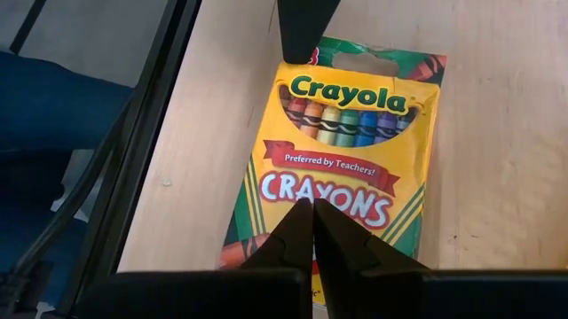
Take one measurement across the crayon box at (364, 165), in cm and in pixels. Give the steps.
Actual size ≈ 7.1 cm
Edge pixels: (253, 149), (426, 175)
Apparent size = √((426 − 253)² + (175 − 149)²) = 175 px
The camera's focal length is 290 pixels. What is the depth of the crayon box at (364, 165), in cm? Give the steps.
Distance from the camera = focal length × actual size ÷ apparent size = 290 × 7.1 ÷ 175 = 11.8 cm
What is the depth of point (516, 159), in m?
0.11
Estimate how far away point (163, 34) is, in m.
0.16
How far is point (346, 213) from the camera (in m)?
0.11
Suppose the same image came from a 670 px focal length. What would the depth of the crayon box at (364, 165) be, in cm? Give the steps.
Distance from the camera = focal length × actual size ÷ apparent size = 670 × 7.1 ÷ 175 = 27.2 cm
